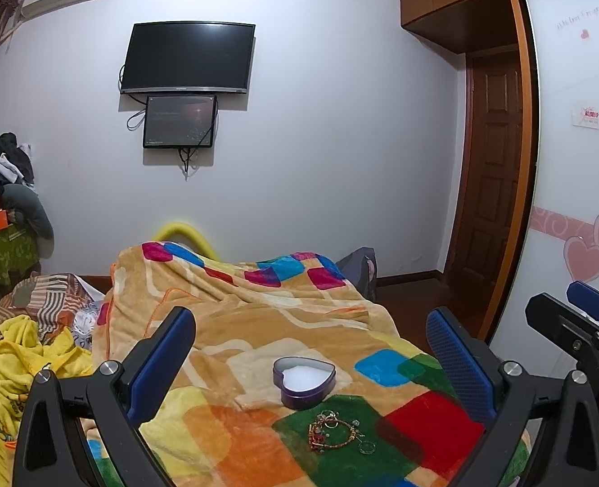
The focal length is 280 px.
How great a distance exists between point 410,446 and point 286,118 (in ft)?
5.231

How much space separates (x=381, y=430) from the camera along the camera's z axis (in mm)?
310

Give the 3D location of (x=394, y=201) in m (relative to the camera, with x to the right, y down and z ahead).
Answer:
(0.687, -0.297, 1.902)

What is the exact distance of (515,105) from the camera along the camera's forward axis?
1.315m

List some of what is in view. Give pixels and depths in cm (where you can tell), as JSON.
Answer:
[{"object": "colourful blanket", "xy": [265, 328], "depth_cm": 54.1}, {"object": "open purple heart-shaped tin", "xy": [304, 382], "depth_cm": 39.6}, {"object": "yellow garment", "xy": [18, 373]}]

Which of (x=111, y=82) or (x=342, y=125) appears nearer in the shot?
(x=111, y=82)

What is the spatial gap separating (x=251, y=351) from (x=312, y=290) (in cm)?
44.8

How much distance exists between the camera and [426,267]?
223.1cm

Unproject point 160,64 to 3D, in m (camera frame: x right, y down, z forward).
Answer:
(-0.757, -0.941, 1.111)

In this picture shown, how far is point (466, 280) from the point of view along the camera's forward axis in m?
1.941

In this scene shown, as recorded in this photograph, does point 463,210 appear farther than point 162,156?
Yes

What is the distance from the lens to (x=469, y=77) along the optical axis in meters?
1.653

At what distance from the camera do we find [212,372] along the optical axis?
1.357 ft

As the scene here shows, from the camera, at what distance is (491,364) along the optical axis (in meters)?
0.068

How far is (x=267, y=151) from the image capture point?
1524 mm

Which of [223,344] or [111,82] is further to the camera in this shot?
[111,82]

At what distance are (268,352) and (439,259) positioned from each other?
219.1 centimetres

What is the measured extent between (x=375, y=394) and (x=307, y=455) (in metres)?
0.158
